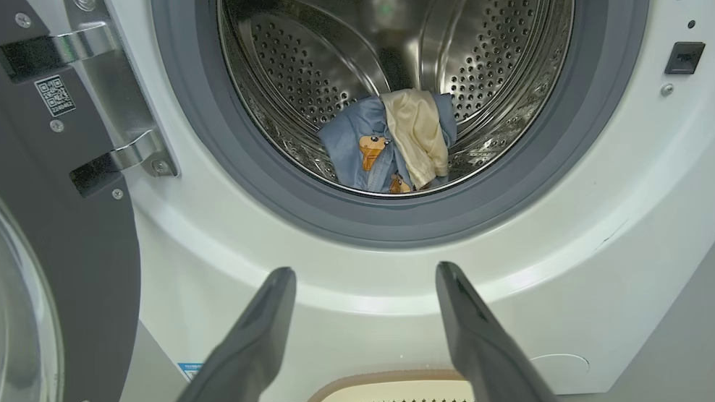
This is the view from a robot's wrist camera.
Query: Quick one: depth of pixel x=572, y=70, in centimeters? No need to be exact.
Result: about 25 cm
Query: Of pixel x=86, y=360 and pixel x=681, y=344, which one is farther from the camera?
Result: pixel x=681, y=344
Query: Tell me the distance from the viewpoint to pixel x=87, y=139. I need it in centimeters. No need to be exact.
Result: about 22 cm
Query: From where the camera sits, does pixel x=61, y=322 lie nearer than pixel x=638, y=199? Answer yes or no.
Result: yes
Query: what's the real distance pixel x=638, y=199 to pixel x=572, y=70
I need it in centimeters. No need to be exact.
Result: about 12 cm
Query: Camera-to-pixel x=614, y=244 range, in centimeters? No need to be exact.
Result: about 29 cm
Query: Pixel x=614, y=244 and pixel x=61, y=322: distance, in centimeters? No need to be exact.
Result: about 40 cm
